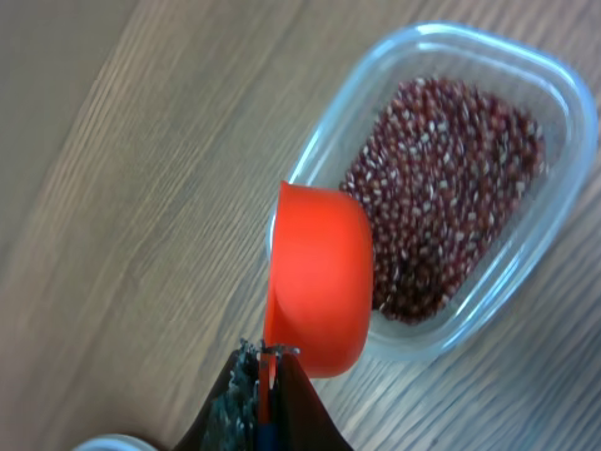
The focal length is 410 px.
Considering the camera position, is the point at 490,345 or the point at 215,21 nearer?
the point at 490,345

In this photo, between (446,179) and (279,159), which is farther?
(279,159)

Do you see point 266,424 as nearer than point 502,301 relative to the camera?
Yes

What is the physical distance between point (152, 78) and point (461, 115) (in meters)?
0.273

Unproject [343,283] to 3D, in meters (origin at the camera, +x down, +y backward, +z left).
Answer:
(0.016, -0.116, -0.012)

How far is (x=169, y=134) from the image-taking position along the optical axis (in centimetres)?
35.1

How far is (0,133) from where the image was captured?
34.6 centimetres

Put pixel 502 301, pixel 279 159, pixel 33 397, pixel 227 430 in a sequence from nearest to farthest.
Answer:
pixel 227 430
pixel 502 301
pixel 279 159
pixel 33 397

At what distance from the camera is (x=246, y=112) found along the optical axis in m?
0.324

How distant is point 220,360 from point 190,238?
9.9cm

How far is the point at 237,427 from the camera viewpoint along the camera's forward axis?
0.060 metres

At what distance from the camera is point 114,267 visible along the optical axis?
35.7cm

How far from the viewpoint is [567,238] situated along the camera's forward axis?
0.782ft

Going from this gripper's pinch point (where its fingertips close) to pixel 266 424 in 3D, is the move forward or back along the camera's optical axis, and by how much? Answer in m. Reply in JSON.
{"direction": "back", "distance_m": 0.026}

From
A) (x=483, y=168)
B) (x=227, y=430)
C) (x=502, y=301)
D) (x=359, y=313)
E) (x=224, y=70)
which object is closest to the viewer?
(x=227, y=430)

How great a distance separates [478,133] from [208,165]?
0.663 feet

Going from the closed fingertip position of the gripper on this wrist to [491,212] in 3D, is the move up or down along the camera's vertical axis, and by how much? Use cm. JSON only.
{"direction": "up", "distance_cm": 4.2}

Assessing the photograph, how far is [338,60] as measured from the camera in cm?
30.0

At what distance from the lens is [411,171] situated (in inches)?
9.63

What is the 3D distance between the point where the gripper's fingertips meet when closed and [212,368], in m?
0.237

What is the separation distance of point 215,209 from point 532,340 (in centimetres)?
23.1

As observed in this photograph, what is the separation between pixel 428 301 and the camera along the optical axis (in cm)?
23.0

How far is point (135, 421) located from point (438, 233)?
28.4cm

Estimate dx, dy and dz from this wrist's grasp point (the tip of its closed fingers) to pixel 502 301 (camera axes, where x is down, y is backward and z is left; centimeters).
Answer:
(-0.1, -9.2, -9.6)

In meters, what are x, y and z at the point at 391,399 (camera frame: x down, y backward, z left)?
(0.110, -0.263, -0.057)

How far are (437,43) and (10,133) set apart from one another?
0.365 meters

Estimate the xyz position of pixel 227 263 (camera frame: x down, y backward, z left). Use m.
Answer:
(0.030, -0.316, 0.058)
